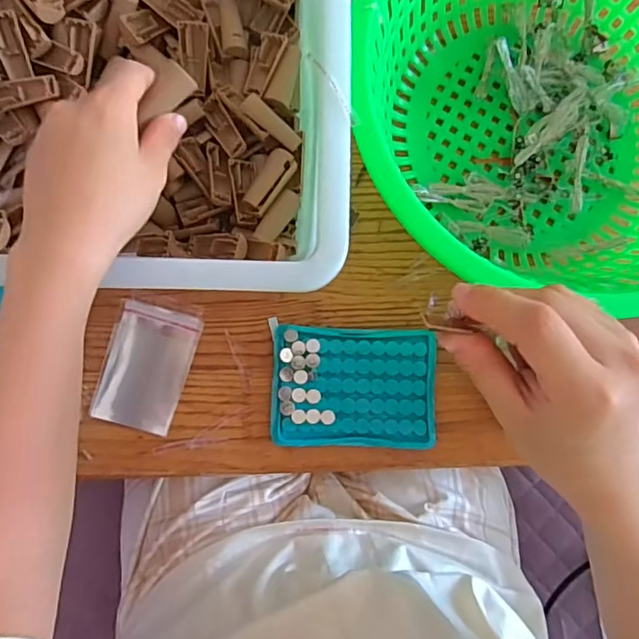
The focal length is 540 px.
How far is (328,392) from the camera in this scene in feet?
1.428

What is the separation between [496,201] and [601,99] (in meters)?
0.124

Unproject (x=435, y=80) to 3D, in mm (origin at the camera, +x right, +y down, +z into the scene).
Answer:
(102, -211, 472)

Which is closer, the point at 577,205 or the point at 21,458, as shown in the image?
the point at 21,458

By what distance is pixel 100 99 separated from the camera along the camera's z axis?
287 mm

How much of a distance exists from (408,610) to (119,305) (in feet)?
1.015

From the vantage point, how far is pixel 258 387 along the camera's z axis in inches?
17.54

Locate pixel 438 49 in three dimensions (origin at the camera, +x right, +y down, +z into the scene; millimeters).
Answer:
(106, -239, 474)

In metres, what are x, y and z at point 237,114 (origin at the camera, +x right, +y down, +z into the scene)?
(-0.062, -0.154, 0.405)

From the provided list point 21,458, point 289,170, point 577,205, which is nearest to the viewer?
point 21,458

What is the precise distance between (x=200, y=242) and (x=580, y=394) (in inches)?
11.50

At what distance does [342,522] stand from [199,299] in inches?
8.61

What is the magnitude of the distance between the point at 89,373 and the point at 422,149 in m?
0.334

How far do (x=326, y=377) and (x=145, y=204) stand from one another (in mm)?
199

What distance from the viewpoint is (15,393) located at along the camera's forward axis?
0.901 ft

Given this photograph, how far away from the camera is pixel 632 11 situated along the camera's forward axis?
1.484 feet

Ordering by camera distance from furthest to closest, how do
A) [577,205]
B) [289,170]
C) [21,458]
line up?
[577,205]
[289,170]
[21,458]

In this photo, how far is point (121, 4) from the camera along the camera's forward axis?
39.3 cm

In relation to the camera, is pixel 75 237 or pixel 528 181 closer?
pixel 75 237

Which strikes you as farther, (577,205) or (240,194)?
(577,205)

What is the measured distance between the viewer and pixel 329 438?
17.05 inches

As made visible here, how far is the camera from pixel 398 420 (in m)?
0.436

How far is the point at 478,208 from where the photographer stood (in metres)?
0.455
